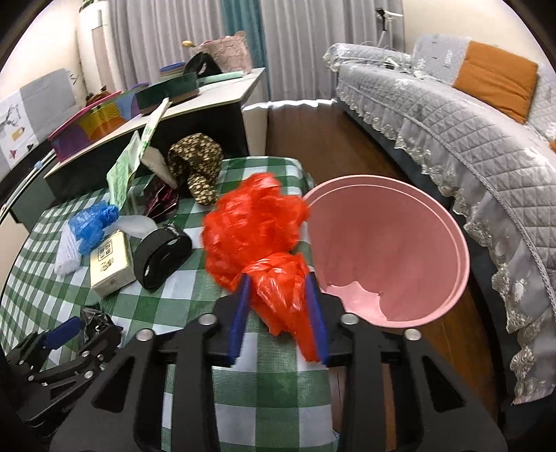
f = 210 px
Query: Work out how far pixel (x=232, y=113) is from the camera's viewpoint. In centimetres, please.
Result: The camera is 27.8 cm from pixel (x=232, y=113).
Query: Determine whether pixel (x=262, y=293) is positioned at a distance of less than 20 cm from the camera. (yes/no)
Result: Yes.
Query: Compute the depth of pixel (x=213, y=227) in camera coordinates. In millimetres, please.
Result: 148 mm.
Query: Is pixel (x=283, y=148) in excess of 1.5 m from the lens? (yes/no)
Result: No.
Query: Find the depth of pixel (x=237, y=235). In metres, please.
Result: Roughly 0.138 m from the viewpoint.
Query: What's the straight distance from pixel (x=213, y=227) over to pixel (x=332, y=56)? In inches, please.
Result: Straight line: 67.2 in.
